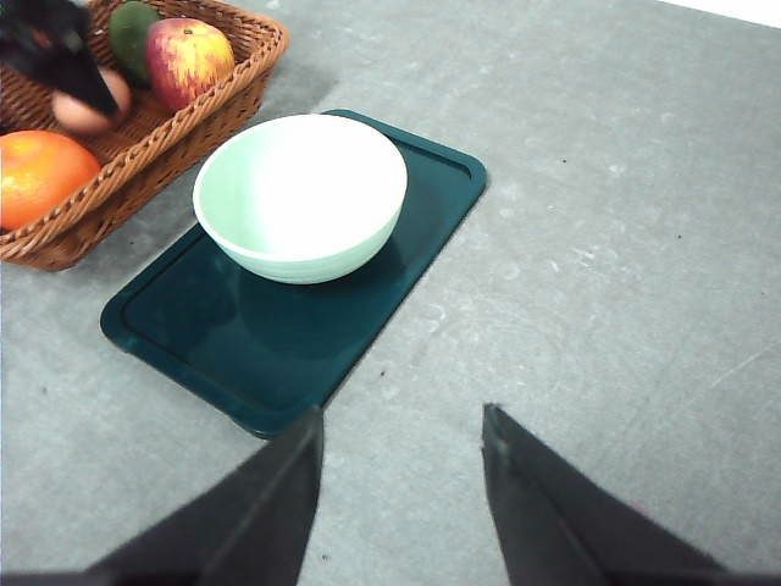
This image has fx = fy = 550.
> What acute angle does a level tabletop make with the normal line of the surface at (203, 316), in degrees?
89
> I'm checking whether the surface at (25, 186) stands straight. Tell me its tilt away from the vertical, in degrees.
52
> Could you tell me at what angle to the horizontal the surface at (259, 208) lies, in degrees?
44
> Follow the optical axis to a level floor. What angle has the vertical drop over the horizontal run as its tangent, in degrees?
54
